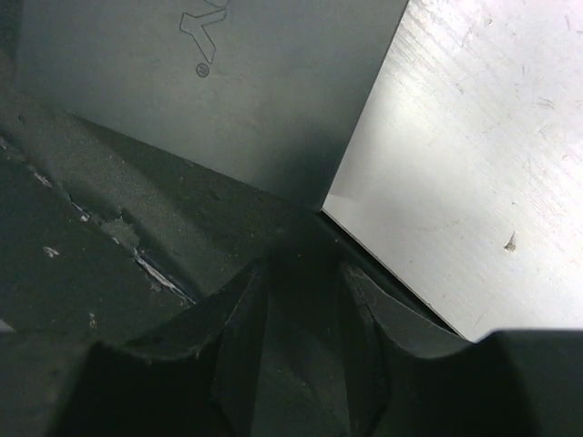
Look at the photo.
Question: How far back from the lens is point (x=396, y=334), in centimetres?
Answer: 7.5 centimetres

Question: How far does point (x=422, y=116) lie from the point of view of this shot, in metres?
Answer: 0.129 metres

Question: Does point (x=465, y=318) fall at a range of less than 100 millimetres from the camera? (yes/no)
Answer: no

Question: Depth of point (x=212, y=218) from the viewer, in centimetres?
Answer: 15.1 centimetres

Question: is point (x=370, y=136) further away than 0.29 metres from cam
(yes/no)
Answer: no

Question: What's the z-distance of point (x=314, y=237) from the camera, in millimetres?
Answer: 148 millimetres

